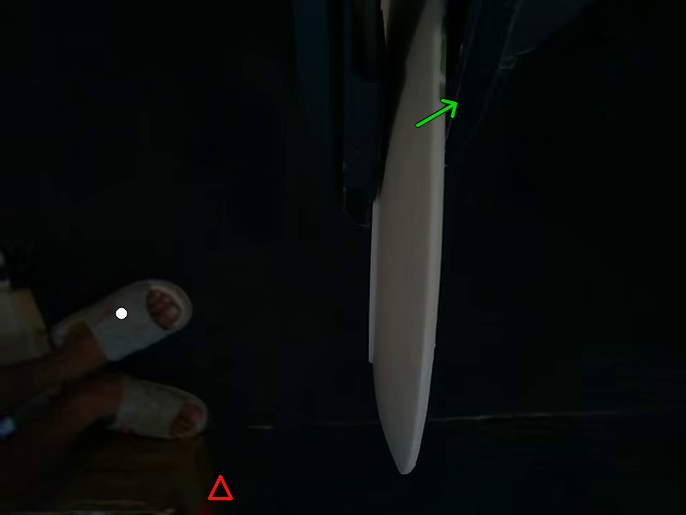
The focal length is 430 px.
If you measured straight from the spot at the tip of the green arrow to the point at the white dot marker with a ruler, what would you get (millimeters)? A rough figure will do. 737
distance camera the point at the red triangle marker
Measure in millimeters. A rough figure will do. 832
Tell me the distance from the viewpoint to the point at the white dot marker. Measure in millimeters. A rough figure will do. 691
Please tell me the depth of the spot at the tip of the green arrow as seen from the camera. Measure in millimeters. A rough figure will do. 68
